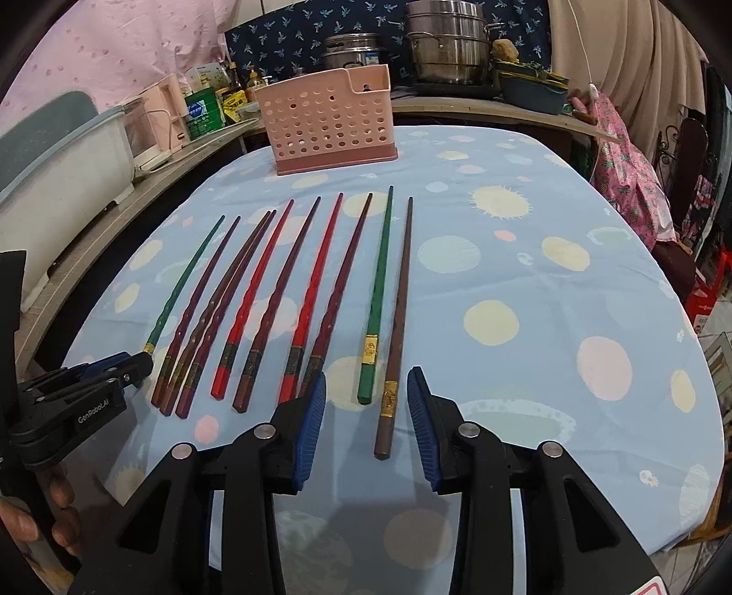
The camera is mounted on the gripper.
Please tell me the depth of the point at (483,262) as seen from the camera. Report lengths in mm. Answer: 199 mm
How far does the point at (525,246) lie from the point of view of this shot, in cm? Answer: 20.5 cm
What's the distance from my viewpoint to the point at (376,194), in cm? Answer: 28.9 cm
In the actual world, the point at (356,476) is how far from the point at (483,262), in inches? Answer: 6.6 in
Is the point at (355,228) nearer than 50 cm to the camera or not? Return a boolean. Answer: True
